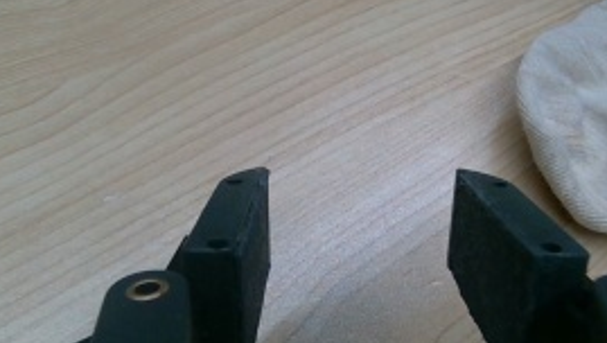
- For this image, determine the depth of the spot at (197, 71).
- 178 mm
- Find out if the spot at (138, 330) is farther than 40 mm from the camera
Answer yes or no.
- yes
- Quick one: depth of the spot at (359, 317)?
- 122 mm
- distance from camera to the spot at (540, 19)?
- 201 mm
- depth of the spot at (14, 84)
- 172 mm
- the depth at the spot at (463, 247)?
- 94 mm
